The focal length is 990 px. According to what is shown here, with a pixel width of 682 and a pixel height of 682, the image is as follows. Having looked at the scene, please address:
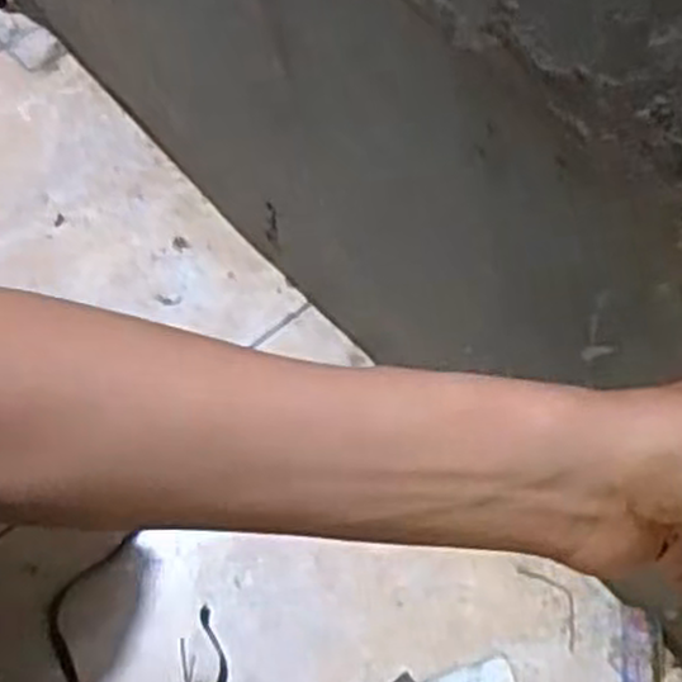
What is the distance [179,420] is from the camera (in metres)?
0.327

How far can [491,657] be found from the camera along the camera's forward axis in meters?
0.658

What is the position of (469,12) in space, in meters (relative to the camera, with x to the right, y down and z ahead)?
(0.052, -0.135, 0.407)

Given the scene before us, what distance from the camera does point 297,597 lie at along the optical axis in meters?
0.668

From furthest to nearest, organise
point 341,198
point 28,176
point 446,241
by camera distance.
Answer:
1. point 28,176
2. point 341,198
3. point 446,241

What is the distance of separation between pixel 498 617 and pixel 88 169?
19.98 inches

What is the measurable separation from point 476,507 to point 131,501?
11.7 centimetres

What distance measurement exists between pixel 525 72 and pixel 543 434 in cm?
15.8

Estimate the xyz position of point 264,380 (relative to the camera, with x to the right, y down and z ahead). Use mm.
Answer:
(-26, 13, 334)

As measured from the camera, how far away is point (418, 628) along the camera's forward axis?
0.662 meters

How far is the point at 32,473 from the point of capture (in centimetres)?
32.5

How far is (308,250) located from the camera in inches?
27.93

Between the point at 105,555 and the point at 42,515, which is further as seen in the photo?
the point at 105,555

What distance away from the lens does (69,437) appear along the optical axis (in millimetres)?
323

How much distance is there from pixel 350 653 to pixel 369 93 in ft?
1.181

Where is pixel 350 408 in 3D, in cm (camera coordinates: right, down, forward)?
(0.3, 2.2, 33.1)

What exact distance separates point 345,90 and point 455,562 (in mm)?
326

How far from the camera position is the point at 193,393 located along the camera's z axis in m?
0.329

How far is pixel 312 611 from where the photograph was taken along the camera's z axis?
66.5 centimetres

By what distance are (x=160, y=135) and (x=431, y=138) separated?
1.228 ft

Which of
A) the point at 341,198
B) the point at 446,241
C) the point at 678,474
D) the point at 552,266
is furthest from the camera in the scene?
the point at 341,198

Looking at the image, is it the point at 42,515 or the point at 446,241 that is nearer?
the point at 42,515

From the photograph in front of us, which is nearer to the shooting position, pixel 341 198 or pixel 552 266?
pixel 552 266
